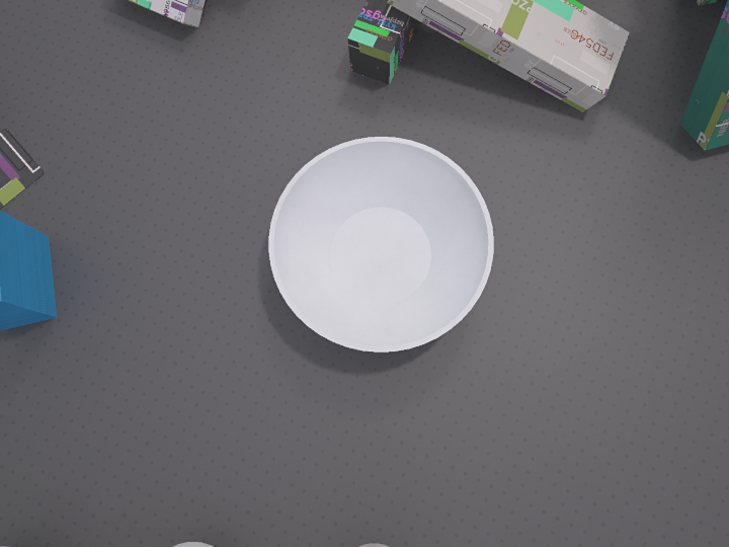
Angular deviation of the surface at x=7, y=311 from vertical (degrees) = 0
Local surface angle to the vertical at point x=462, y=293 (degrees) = 38
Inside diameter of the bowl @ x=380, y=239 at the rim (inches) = 6
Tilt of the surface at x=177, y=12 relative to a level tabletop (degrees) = 33
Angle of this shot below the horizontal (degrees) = 76
